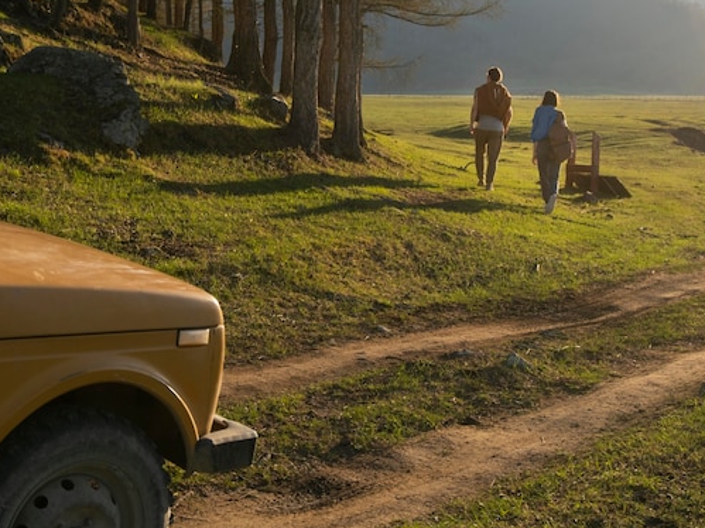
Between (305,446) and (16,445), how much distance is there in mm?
3023

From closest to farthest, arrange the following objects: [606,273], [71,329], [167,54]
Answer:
[71,329]
[606,273]
[167,54]

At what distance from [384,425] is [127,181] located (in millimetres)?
6655

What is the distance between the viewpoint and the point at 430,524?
5100mm

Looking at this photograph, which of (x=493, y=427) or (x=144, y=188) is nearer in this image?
(x=493, y=427)

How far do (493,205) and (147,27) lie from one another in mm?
13935

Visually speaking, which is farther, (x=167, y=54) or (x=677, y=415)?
(x=167, y=54)

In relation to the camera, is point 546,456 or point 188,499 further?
point 546,456

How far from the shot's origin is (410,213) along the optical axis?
1440 cm

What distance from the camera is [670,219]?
63.3 ft

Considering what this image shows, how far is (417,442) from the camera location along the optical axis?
6.40 meters

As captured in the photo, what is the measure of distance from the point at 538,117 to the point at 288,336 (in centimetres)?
968

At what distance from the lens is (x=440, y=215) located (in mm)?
14822

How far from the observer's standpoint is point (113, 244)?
974 cm

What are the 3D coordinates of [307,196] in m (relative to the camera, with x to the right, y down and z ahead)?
(-0.67, -0.99, 13.93)

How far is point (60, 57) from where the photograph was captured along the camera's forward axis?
14.1m

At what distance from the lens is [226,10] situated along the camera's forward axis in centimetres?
2862

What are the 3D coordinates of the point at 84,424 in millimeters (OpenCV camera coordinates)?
(-981, 586, 3444)

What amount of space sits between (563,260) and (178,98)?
6.92 m

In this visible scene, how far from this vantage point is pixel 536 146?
1711cm

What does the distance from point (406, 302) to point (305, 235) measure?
198 cm

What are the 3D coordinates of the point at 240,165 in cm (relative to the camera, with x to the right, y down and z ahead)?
(-172, -151, 1452)

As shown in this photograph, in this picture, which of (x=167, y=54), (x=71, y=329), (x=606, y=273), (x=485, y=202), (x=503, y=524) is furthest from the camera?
(x=167, y=54)
